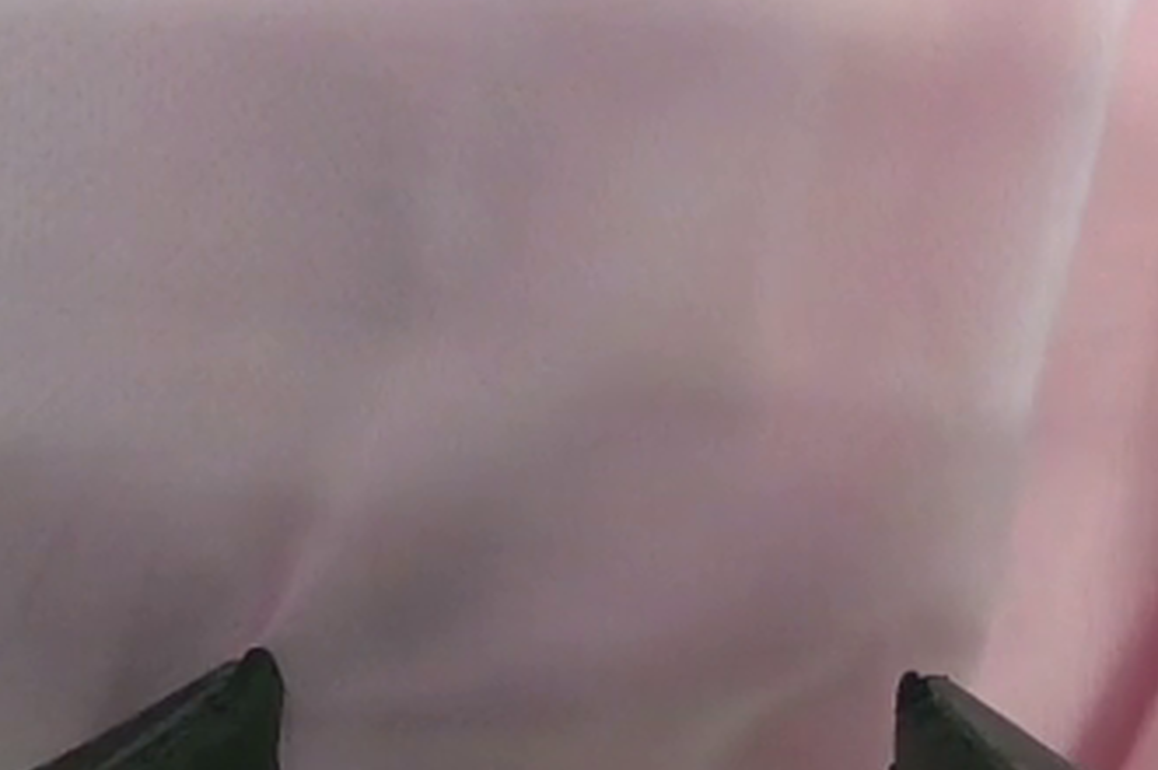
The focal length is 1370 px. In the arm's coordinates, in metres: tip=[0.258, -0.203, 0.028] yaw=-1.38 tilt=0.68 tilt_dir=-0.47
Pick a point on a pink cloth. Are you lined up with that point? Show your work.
Pink cloth: at (613, 218)
Where the gripper would land if lowered straight down: (541, 654)
Error right in the image ≈ 0.010 m
Error up in the image ≈ 0.049 m
Image right, in the arm's axes = (cos(yaw), sin(yaw)) = (cos(-1.38), sin(-1.38)) = (0.190, -0.982)
Image up, in the arm's axes = (-sin(yaw), cos(yaw)) = (0.982, 0.190)
Move = error right * image right + error up * image up = 0.010 * (0.190, -0.982) + 0.049 * (0.982, 0.190) = (0.050, -0.001) m
New position = tip + move = (0.258, -0.203) + (0.050, -0.001) = (0.308, -0.204) m
Length of the move = sqrt(0.050^2 + (-0.001)^2) = 0.050 m
Lined up (within 0.02 m)? 0.050 >= 0.02, so no
